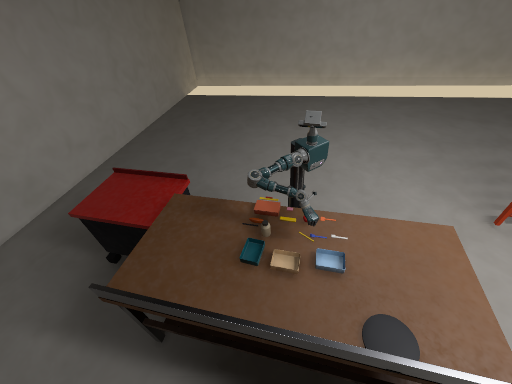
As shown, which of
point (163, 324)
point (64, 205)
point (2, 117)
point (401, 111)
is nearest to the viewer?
point (163, 324)

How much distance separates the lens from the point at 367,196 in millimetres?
3275

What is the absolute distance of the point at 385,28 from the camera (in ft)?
18.263

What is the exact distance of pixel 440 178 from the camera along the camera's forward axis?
343.2 cm

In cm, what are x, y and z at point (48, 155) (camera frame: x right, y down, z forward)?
(-314.1, -55.3, 358.0)

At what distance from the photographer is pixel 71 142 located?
3.894 metres

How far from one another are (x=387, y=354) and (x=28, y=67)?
193.78 inches

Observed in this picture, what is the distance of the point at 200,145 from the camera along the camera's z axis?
15.459 ft

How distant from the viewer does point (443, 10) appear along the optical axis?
202.18 inches

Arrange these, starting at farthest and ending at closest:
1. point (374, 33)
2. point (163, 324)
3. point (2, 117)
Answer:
point (374, 33)
point (2, 117)
point (163, 324)

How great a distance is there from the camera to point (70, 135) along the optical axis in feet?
12.685

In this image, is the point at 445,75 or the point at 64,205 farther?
the point at 445,75

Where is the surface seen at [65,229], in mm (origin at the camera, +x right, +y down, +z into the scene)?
(-2626, 517, 3261)

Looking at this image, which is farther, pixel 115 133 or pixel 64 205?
pixel 115 133

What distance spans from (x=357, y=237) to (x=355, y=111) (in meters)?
4.467

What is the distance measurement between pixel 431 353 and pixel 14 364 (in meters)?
3.194

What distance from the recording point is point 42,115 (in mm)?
3448

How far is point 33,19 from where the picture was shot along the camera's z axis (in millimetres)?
3226

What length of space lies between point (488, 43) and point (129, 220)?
7.962 m

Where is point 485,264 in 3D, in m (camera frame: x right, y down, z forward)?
(2.342, 0.740, 2.413)

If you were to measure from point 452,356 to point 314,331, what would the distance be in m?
0.644

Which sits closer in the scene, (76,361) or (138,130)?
(76,361)

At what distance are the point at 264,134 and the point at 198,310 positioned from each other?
4.034 m
